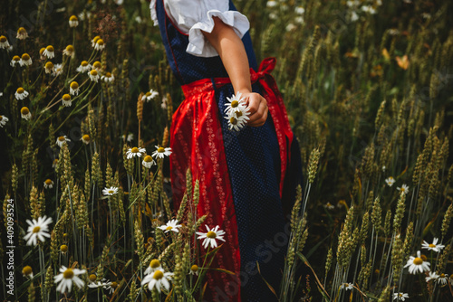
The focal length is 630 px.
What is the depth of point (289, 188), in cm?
124.4
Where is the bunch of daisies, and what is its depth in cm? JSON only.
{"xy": [236, 112], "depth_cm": 100.8}
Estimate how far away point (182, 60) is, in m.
1.139
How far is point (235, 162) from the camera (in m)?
1.112
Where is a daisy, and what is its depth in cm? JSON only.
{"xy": [37, 230], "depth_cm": 85.0}
